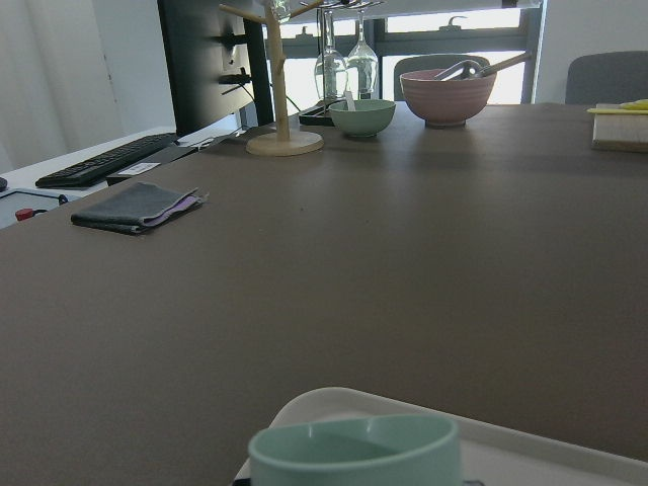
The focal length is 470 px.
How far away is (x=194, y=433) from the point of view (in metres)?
0.280

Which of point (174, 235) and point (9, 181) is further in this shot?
point (9, 181)

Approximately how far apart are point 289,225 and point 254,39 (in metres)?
0.712

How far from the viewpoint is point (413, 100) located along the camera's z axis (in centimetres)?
95.9

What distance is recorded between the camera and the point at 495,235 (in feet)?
1.628

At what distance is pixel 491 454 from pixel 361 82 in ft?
3.615

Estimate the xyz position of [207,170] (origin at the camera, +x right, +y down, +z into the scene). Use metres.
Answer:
(-0.196, -0.126, 0.788)

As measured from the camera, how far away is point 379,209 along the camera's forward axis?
22.95 inches

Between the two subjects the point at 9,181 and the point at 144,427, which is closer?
the point at 144,427

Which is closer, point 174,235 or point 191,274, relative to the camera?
point 191,274

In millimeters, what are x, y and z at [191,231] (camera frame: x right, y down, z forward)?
(-157, -17, 559)

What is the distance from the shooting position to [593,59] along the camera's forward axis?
1949mm

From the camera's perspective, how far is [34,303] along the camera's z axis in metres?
0.430

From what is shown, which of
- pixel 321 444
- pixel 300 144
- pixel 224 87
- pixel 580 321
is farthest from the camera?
pixel 224 87

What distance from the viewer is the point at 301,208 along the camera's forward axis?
60.5cm

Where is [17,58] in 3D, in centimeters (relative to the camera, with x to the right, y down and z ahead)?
(-146.3, -89.6, 223.1)

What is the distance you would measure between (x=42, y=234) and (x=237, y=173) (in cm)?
29.7

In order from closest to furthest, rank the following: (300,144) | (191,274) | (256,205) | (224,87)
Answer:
(191,274) < (256,205) < (300,144) < (224,87)

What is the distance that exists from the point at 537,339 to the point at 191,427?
242mm

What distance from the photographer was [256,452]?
0.584 ft

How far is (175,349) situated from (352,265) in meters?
0.182

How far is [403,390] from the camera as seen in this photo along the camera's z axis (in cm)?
30.1

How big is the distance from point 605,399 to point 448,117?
0.749 meters
